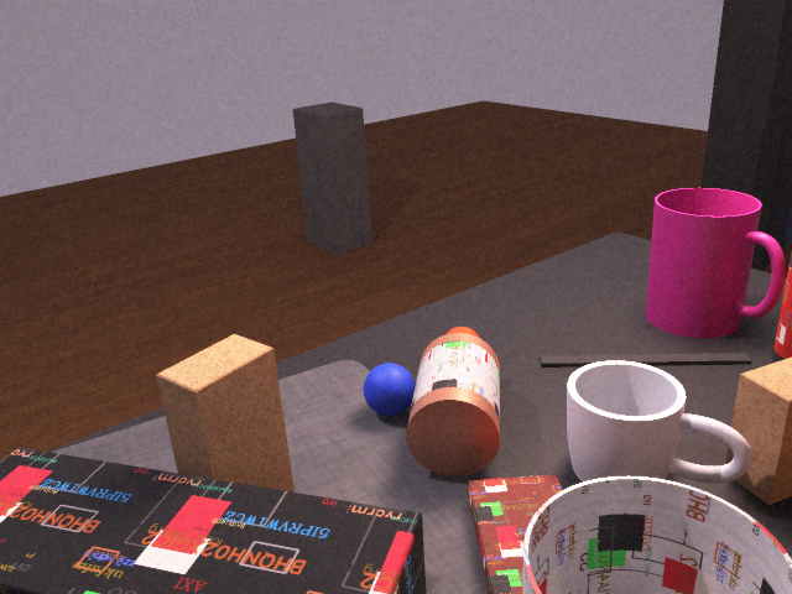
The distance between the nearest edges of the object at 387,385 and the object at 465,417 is 0.4 centimetres.
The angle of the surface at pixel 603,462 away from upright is 5°.
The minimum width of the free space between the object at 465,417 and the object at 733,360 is 5.8 centimetres.
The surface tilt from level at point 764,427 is 90°.
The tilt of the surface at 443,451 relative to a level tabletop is 90°.
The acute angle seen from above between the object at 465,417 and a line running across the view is 83°.
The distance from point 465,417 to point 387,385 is 8.6 centimetres.
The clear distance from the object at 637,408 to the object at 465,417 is 4.3 centimetres.
